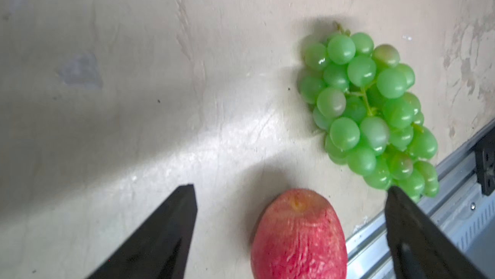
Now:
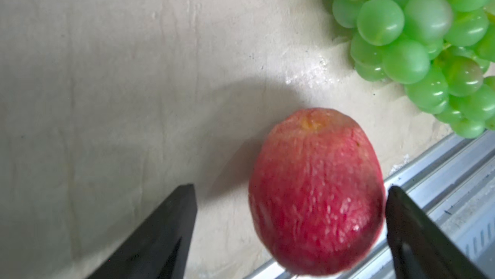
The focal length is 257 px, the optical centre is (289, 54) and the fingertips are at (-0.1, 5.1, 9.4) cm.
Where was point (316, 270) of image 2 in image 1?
out of view
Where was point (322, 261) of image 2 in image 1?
out of view
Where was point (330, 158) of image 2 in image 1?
[311, 233]
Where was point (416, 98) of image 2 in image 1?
[369, 181]
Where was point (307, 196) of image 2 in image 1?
[296, 261]
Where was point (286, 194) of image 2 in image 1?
[282, 260]
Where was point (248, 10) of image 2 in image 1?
[255, 117]
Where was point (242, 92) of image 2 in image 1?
[247, 176]
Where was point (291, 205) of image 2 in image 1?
[285, 268]
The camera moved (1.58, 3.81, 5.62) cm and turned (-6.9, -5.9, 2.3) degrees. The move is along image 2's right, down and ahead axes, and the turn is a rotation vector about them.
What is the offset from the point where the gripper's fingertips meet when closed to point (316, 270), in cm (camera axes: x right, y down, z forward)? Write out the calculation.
In image 1: out of view, so can't triangulate
Depth ≈ 8.3 cm
Right of the camera ≈ 0.9 cm
Down from the camera ≈ 6.5 cm
Offset = (right, down, depth) - fingertips = (0.9, 6.5, 8.3) - (-0.1, 5.1, 9.4) = (1.0, 1.4, -1.1) cm
Between the fingers? yes
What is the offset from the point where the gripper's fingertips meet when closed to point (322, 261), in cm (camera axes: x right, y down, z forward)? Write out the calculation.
In image 1: out of view, so can't triangulate
Depth ≈ 8.1 cm
Right of the camera ≈ 1.1 cm
Down from the camera ≈ 6.0 cm
Offset = (right, down, depth) - fingertips = (1.1, 6.0, 8.1) - (-0.1, 5.1, 9.4) = (1.2, 0.9, -1.3) cm
Between the fingers? yes
